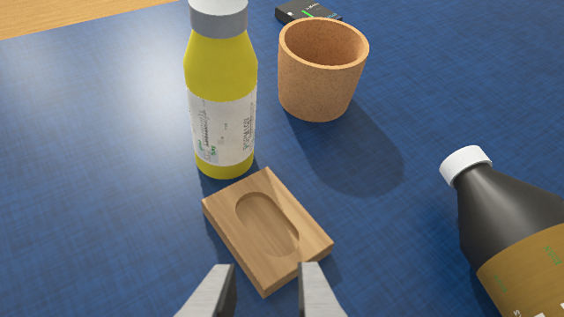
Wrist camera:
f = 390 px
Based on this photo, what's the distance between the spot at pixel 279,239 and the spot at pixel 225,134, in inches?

Around 3 in

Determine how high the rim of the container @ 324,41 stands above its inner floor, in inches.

Around 2 in

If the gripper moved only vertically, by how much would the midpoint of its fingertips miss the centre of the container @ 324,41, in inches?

Around 8 in

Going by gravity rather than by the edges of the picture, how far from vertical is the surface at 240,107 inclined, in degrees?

Around 0 deg

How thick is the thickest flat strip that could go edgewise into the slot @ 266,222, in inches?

Around 1 in

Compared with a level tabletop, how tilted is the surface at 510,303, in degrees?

Around 89 deg

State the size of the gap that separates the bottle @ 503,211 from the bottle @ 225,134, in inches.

Around 5 in

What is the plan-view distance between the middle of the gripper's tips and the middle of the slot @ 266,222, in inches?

Around 3 in

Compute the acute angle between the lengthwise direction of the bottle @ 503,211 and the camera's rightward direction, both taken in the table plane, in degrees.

Around 73 deg

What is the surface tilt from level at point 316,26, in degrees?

Around 89 deg

